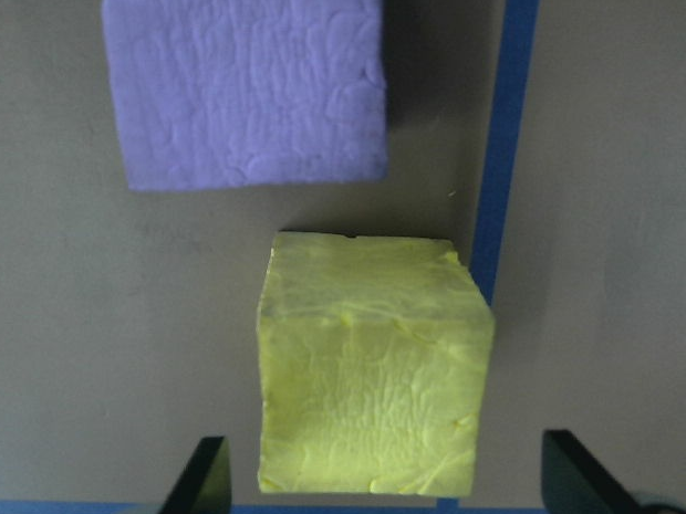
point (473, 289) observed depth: 5.6 inches
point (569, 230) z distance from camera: 7.1 inches
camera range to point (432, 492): 5.7 inches
